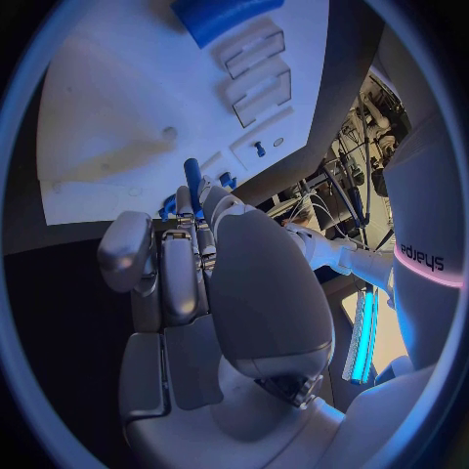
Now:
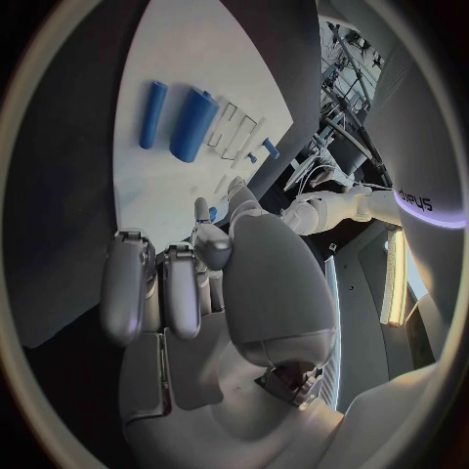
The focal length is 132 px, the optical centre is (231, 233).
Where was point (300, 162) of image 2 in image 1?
[281, 200]
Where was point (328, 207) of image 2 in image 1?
[316, 247]
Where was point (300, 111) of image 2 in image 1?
[316, 138]
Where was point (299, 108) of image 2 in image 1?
[317, 133]
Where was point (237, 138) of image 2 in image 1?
[266, 95]
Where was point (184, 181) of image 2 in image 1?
[164, 108]
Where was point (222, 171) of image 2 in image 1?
[219, 141]
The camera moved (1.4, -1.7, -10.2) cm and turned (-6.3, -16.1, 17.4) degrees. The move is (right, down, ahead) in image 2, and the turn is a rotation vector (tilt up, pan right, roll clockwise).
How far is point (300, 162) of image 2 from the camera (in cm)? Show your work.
Same point in image 1: (281, 200)
Lens distortion: too large to triangulate
Depth ≈ 139.7 cm
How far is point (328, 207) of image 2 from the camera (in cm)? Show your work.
Same point in image 1: (316, 247)
Lens distortion: too large to triangulate
Depth ≈ 35.5 cm
